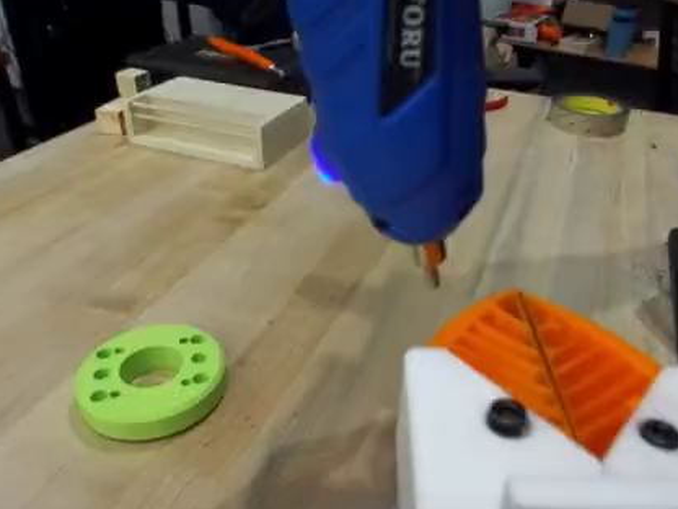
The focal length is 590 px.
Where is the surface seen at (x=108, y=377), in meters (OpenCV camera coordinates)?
(-0.139, 0.075, 0.368)

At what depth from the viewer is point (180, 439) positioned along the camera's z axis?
353 mm

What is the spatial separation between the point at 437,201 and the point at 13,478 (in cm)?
29.7

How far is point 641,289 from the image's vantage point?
1.578 ft

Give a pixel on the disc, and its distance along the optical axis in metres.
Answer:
(152, 380), 0.388 metres

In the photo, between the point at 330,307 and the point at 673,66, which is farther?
the point at 673,66

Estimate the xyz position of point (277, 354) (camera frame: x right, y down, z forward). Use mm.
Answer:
(-42, 70, 415)

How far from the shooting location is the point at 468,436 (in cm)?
10.9

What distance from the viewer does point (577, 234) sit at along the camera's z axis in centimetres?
55.6

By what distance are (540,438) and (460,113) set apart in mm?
82

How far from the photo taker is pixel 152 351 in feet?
1.288

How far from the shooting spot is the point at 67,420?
36.6 centimetres

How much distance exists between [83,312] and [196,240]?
0.121 metres

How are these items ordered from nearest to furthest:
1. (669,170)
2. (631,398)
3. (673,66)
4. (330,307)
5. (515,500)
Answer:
(515,500), (631,398), (330,307), (669,170), (673,66)

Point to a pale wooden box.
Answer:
(201, 121)

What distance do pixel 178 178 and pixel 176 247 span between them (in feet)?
0.474

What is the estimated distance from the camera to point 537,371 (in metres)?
0.137

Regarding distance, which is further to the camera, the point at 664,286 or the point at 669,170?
the point at 669,170

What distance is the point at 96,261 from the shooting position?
515mm
